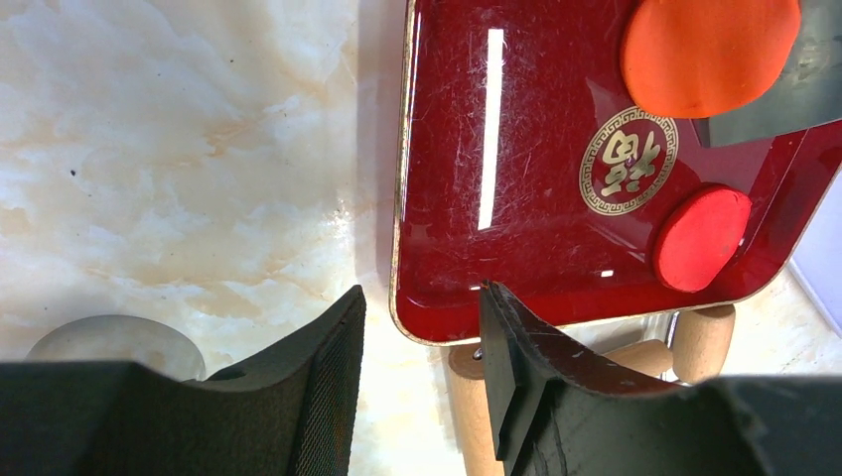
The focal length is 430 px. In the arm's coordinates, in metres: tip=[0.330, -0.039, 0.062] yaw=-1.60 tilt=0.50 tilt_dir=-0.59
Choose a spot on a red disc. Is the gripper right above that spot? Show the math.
Red disc: pixel (703, 230)
Where the gripper would land: (402, 246)
Gap right in the image ≈ 0.173 m
Gap up in the image ≈ -0.016 m (measured in the arm's xy plane; from this camera angle, the point appears above the landing spot)
Image right, in the arm's axes = (cos(yaw), sin(yaw)) = (cos(-1.60), sin(-1.60)) = (-0.029, -1.000)
Image up, in the arm's axes = (-sin(yaw), cos(yaw)) = (1.000, -0.029)
Move = gap right × image right + gap up × image up = 0.173 × (-0.029, -1.000) + (-0.016) × (1.000, -0.029) = (-0.021, -0.173) m
New position = tip + move = (0.330, -0.039) + (-0.021, -0.173) = (0.309, -0.212) m
Length of the move = √((-0.021)² + (-0.173)²) = 0.174 m
Lined up (within 0.02 m)? 0.174 ≥ 0.02, so no
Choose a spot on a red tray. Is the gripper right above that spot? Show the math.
Red tray: pixel (518, 106)
Where the gripper would land: (402, 246)
Gap right in the image ≈ 0.051 m
Gap up in the image ≈ 0.055 m
Image right, in the arm's axes = (cos(yaw), sin(yaw)) = (cos(-1.60), sin(-1.60)) = (-0.029, -1.000)
Image up, in the arm's axes = (-sin(yaw), cos(yaw)) = (1.000, -0.029)
Move = gap right × image right + gap up × image up = 0.051 × (-0.029, -1.000) + 0.055 × (1.000, -0.029) = (0.054, -0.053) m
New position = tip + move = (0.330, -0.039) + (0.054, -0.053) = (0.384, -0.092) m
Length of the move = √(0.054² + (-0.053)²) = 0.076 m
Lined up (within 0.02 m)? 0.076 ≥ 0.02, so no
